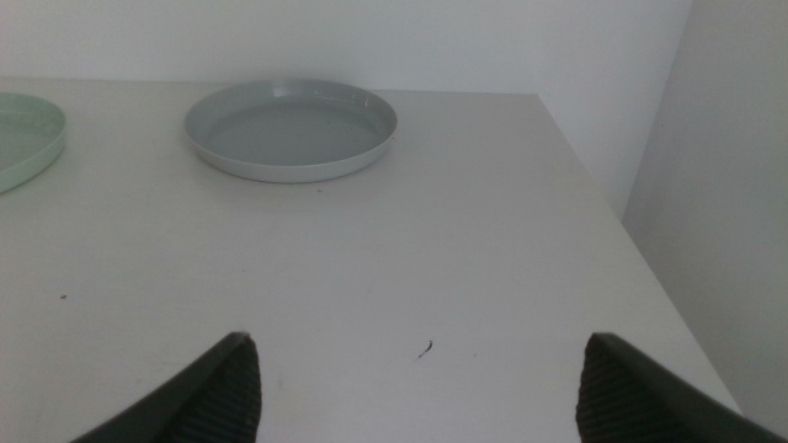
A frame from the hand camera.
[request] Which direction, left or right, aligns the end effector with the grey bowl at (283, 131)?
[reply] left
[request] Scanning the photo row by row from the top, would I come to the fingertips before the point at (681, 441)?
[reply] yes
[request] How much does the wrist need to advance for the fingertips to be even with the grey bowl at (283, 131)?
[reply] approximately 41.8 cm
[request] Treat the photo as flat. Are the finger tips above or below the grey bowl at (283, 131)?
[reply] below
